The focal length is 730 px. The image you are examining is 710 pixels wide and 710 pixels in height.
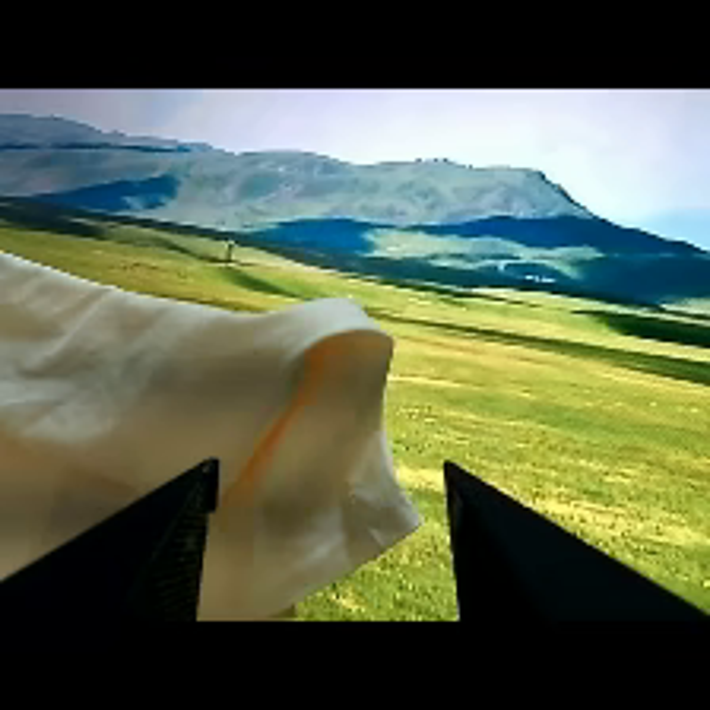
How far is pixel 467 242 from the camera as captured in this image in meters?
0.459

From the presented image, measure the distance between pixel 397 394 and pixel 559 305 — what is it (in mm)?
112

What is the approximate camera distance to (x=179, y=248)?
504 millimetres

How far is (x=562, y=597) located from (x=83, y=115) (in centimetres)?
53.7

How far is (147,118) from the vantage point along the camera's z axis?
517 mm

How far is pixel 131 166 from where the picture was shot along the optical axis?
1.699ft

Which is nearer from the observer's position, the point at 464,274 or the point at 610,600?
the point at 610,600

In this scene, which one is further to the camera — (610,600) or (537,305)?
(537,305)

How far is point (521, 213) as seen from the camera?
45.3 cm

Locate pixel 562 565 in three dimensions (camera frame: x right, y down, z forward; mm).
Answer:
(29, 20, 84)

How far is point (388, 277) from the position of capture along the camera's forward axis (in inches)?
18.43

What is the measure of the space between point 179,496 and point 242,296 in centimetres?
39.3

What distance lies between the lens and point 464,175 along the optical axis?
46.3 cm

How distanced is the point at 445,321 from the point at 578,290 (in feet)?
0.265

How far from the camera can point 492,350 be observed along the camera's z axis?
0.444m

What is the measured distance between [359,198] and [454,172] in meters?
0.062

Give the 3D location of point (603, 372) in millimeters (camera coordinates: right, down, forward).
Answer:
(172, -13, 425)

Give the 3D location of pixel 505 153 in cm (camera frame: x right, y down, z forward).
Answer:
(12.3, -15.1, 45.7)

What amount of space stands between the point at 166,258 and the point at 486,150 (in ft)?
0.735

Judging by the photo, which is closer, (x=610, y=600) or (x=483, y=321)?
(x=610, y=600)

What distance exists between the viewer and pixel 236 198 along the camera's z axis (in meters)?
0.498
